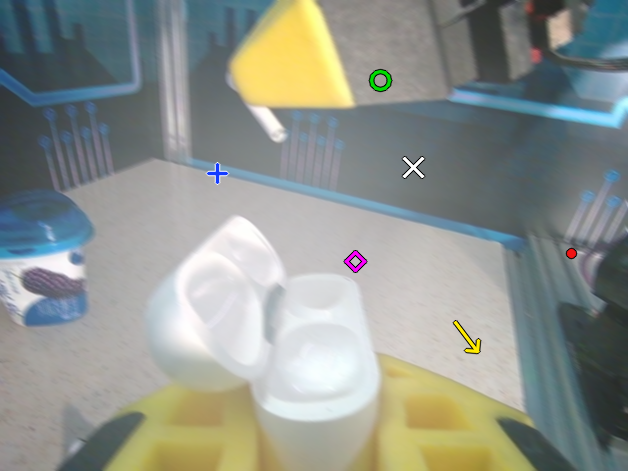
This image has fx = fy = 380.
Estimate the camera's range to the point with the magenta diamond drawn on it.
I'd estimate 0.532 m.
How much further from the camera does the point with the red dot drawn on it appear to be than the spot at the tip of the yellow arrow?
Close to 0.217 m.
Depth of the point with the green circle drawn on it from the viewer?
Estimated at 0.114 m.
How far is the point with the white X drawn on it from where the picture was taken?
0.695 m from the camera.
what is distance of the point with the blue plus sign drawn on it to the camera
It's 0.832 m away.
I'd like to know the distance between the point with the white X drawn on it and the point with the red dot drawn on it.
The distance is about 0.294 m.
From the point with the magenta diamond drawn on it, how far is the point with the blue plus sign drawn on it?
Straight line: 0.438 m.
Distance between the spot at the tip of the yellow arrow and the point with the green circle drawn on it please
Close to 0.364 m.
